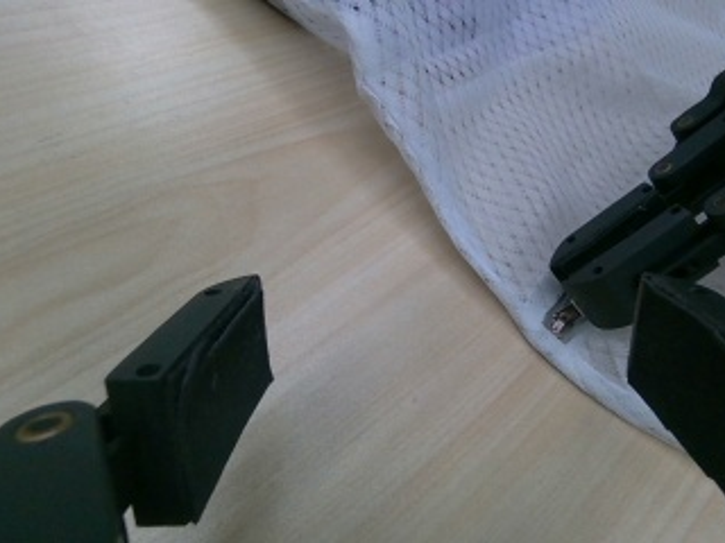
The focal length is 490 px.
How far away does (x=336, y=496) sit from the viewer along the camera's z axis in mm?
129

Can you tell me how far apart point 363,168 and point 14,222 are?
0.365ft

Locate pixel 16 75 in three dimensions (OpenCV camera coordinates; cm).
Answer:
(-11.9, -6.8, 17.7)

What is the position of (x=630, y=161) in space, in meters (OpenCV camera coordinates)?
(0.122, -0.050, 0.213)

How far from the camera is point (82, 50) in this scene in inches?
7.44

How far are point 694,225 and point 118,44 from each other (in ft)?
0.695

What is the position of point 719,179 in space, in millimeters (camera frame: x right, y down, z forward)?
(117, -30, 151)

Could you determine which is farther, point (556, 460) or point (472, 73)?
point (472, 73)

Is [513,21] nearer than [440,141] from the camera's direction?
No

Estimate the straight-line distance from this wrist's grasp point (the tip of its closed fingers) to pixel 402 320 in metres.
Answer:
0.048

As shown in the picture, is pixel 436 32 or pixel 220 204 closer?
pixel 220 204

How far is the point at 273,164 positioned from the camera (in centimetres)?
18.0

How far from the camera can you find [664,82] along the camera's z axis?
0.231 m

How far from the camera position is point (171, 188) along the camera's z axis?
16.6cm

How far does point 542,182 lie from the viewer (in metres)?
0.197

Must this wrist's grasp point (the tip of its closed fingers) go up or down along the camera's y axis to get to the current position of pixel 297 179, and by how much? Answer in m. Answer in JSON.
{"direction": "up", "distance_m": 0.039}

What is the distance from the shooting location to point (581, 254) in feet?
0.522

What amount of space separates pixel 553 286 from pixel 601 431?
51 mm

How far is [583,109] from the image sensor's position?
0.223 m

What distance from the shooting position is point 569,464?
0.144 metres

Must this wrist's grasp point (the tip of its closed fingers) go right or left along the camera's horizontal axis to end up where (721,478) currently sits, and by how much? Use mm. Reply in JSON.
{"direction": "right", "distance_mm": 35}

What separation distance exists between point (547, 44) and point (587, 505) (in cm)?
20.2

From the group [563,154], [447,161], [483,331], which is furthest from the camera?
[563,154]

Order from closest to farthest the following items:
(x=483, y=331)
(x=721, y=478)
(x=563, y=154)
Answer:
1. (x=721, y=478)
2. (x=483, y=331)
3. (x=563, y=154)

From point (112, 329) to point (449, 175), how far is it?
0.399 feet

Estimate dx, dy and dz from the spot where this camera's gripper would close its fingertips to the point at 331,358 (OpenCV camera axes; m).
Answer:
(-0.028, 0.020, 0.037)

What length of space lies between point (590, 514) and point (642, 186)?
0.108 meters
